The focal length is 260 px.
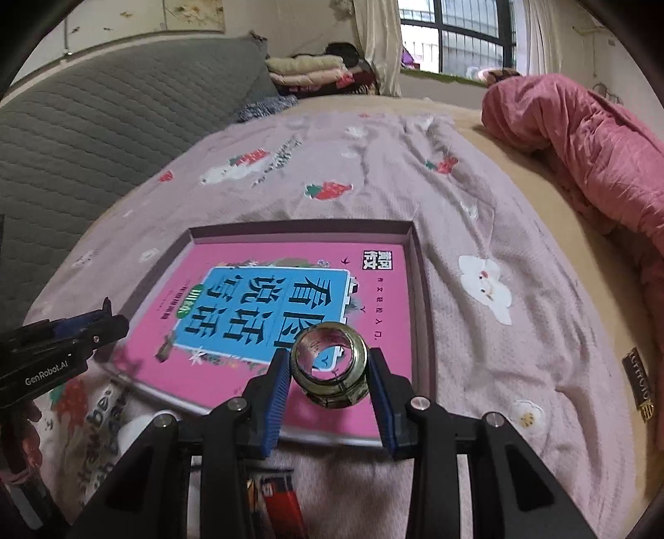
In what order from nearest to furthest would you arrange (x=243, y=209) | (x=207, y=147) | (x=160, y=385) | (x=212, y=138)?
(x=160, y=385) < (x=243, y=209) < (x=207, y=147) < (x=212, y=138)

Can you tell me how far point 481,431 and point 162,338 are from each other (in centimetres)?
26.8

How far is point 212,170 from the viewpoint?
0.50m

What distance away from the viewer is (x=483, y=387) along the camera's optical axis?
168 mm

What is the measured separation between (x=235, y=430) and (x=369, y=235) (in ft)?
0.83

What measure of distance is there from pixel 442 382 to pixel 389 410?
4.91 inches

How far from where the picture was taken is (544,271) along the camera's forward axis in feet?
0.69

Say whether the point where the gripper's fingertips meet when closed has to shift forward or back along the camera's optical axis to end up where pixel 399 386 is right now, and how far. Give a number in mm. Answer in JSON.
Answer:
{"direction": "back", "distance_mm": 41}

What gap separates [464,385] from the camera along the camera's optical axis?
0.18 m

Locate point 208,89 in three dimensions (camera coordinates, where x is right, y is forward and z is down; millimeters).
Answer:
(-544, 775, -898)

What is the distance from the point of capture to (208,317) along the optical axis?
0.761ft

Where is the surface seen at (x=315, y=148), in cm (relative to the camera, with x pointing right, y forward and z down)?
(-3.2, 49.8, -31.2)

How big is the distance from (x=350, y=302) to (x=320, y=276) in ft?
0.15

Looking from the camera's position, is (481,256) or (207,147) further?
(207,147)

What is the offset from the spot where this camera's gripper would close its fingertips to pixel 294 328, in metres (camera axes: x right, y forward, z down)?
(-0.031, 0.085, -0.003)

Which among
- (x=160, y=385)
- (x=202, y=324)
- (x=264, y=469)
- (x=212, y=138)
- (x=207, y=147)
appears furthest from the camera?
(x=212, y=138)

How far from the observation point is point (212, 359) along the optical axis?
197mm

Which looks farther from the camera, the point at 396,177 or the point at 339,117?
the point at 339,117

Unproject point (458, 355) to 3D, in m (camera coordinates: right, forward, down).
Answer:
(0.109, 0.191, 0.056)

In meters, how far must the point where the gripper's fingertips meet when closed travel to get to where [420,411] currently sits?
0.06

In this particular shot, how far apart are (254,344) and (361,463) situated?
127mm

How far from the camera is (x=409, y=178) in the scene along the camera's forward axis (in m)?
0.39

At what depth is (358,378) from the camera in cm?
10.5

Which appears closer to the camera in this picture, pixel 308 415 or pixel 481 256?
pixel 308 415

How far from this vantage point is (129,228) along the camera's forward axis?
0.38 metres

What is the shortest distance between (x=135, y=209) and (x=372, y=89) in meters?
2.04

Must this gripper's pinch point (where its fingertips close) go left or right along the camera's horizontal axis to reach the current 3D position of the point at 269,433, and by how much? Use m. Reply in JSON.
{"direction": "left", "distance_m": 0.020}
